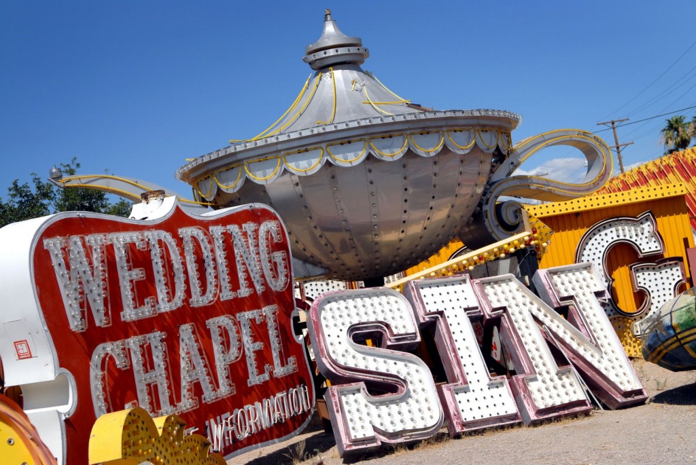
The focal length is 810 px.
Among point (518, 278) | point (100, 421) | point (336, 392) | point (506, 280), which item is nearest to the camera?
point (100, 421)

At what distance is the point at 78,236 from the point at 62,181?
4358 mm

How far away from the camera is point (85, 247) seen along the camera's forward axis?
634 cm

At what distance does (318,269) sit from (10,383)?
5.53m

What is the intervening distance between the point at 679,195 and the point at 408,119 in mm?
4900

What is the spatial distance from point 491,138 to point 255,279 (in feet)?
13.0

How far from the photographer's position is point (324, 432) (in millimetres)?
9906

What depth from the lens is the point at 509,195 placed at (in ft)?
39.5

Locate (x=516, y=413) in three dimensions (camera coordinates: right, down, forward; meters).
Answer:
(1.71, 1.84, 8.20)

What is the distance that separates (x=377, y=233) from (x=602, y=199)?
3.83 metres

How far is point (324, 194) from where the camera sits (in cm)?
969

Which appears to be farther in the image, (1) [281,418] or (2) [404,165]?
(2) [404,165]

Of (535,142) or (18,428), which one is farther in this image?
(535,142)

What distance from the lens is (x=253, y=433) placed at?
7.79 meters

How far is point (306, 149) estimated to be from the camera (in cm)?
947

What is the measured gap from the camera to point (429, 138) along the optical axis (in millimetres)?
9734

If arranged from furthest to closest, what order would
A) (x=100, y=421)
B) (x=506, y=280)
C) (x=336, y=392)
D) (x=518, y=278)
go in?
(x=518, y=278), (x=506, y=280), (x=336, y=392), (x=100, y=421)

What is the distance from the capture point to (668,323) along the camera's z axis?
323 inches

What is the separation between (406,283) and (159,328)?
3.00 meters

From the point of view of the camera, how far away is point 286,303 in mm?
8898

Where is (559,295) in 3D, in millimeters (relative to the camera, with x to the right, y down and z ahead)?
(2468, 739, 9438)

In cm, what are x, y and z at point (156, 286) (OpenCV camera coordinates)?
(-167, 48, 706)
